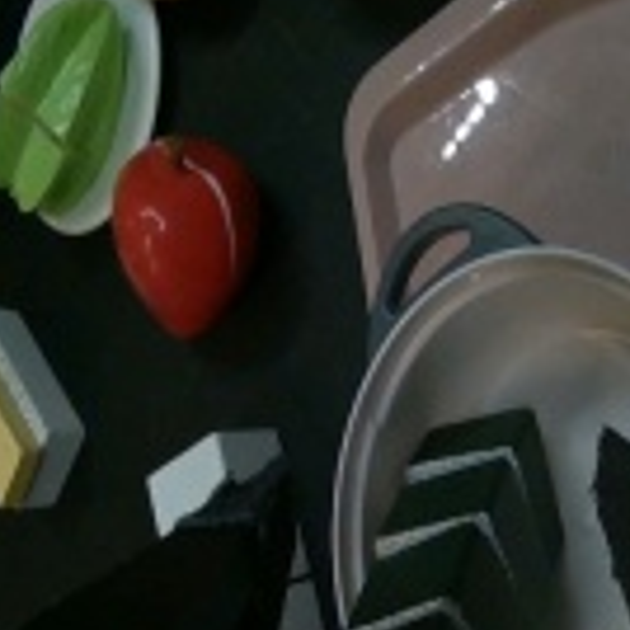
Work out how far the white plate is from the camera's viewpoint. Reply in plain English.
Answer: As far as I can tell, the white plate is 0.347 metres from the camera.
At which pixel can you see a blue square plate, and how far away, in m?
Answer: I can't answer that: there isn't a blue square plate in the photo.
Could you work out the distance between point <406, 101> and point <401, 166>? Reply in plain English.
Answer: The Euclidean distance from point <406, 101> to point <401, 166> measures 0.017 metres.
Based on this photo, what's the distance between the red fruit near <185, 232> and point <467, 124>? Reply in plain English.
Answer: The segment joining the red fruit near <185, 232> and point <467, 124> has a length of 0.106 metres.
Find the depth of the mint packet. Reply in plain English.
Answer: I can't see the mint packet here.
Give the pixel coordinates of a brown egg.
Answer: I'd need a view that shows the brown egg, and this one doesn't.
